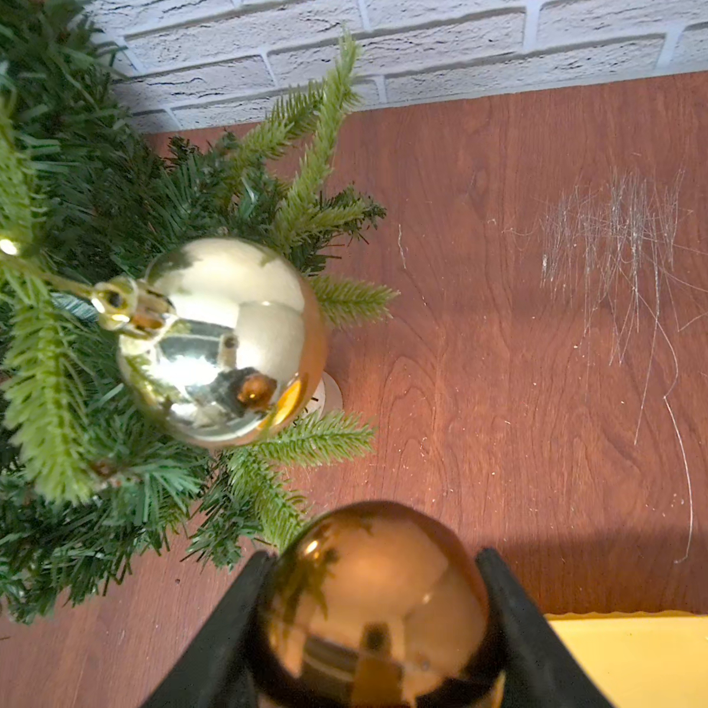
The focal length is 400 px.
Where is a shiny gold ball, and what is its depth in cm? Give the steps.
Position in the image: (414, 593)
Endpoints: (261, 603), (488, 603)
Apparent size = 488 - 261 = 227 px
Actual size ≈ 4.0 cm
Distance from the camera = focal length * actual size / apparent size = 400 * 4.0 / 227 = 7.0 cm
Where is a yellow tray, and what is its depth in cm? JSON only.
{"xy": [674, 659], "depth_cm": 27.3}
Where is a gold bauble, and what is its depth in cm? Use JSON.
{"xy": [221, 343], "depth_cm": 9.8}
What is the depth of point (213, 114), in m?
0.550
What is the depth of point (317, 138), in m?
0.140
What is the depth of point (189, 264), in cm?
10.2
